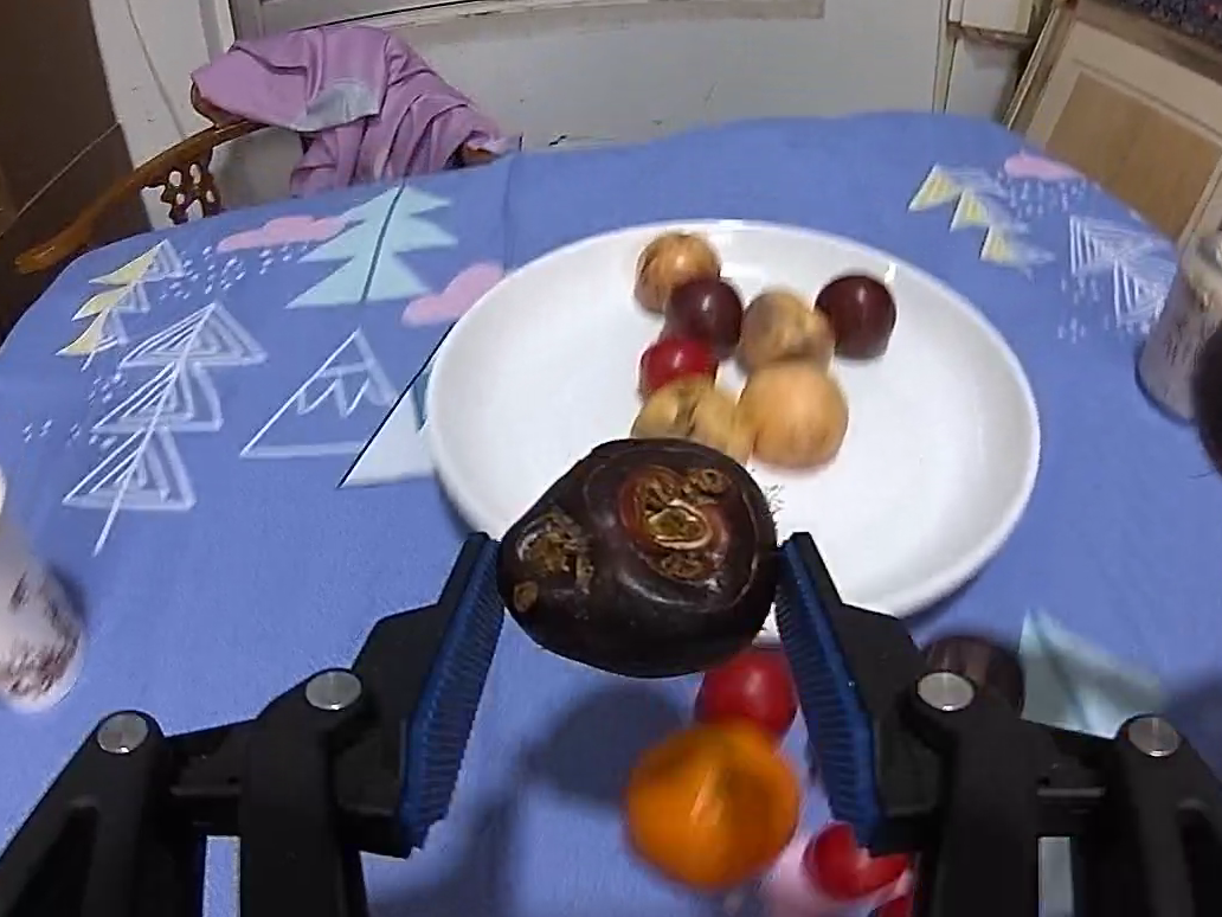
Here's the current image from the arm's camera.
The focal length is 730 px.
**Question:** Do you know how wide the dark wrinkled fruit seen at (644, 563) is, in mm?
**Answer:** 44 mm

**Question:** Estimate how far the white plate seen at (927, 482) lies from the tomato seen at (841, 867) in the physical scene. Measure in mm.
**Answer:** 166 mm

**Question:** The tomato seen at (841, 867) is how far from the camera, in mm?
**Answer:** 158 mm

